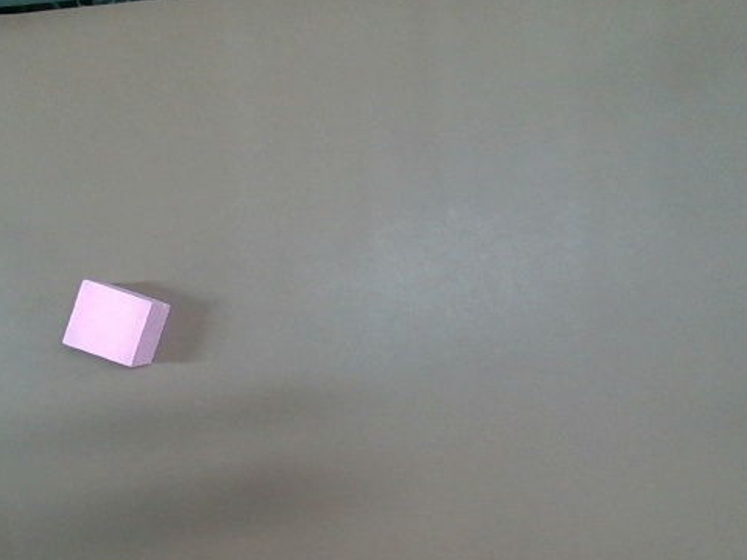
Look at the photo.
**Is the pink cube at (117, 324) less broad than 3.5 cm? Answer in JSON.**
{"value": false}

**Does the pink cube at (117, 324) need to be pushed right or left to be horizontally centred in the photo? Answer in JSON.**
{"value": "right"}

